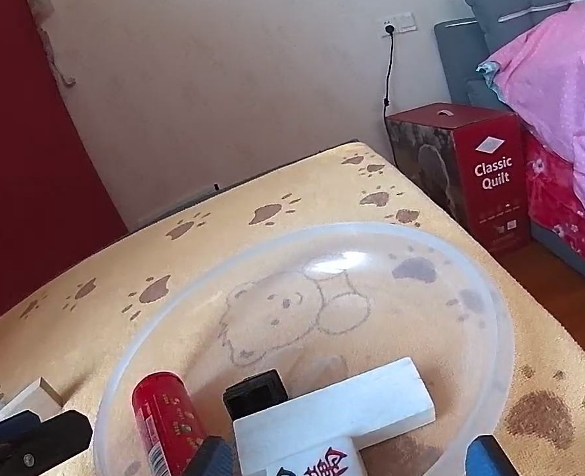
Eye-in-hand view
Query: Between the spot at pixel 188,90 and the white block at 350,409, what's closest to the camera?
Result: the white block at 350,409
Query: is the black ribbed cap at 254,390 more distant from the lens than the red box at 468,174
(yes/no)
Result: no
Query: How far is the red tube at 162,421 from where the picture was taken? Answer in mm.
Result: 180 mm
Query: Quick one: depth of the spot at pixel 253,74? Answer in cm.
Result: 159.3 cm
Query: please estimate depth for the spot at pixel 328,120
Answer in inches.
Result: 66.2 in
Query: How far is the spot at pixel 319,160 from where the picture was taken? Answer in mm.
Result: 550 mm
